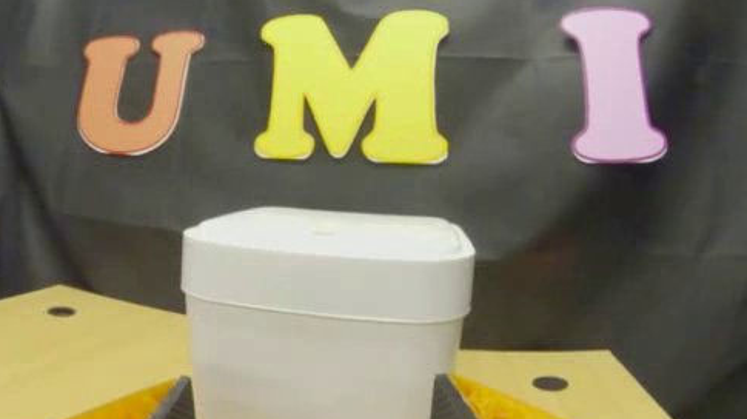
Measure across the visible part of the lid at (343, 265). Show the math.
Real size ≈ 19.2 cm
Endpoints: (181, 255), (472, 273)
Apparent size = √((472 - 181)² + (273 - 255)²) = 292 px
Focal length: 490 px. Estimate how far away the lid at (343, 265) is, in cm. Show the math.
Distance from the camera = focal length × real size / apparent size = 490 × 19.2 / 292 = 32.2 cm
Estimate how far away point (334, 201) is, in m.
0.86
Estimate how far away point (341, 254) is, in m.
0.29
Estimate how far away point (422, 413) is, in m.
0.29
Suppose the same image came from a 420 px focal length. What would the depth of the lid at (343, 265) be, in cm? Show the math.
Distance from the camera = focal length × real size / apparent size = 420 × 19.2 / 292 = 27.6 cm
